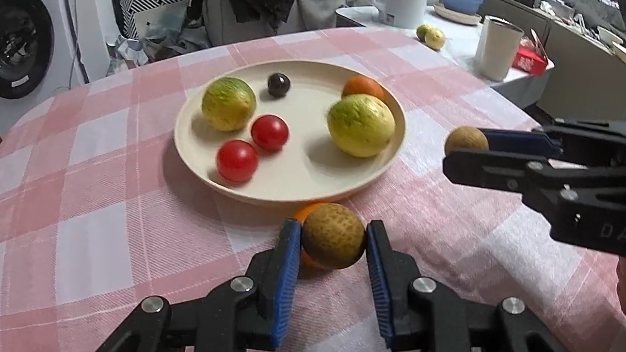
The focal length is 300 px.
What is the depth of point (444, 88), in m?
0.362
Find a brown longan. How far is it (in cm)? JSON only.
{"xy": [333, 241], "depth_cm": 12.1}
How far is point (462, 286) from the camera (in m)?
0.169
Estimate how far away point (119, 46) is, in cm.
107.1
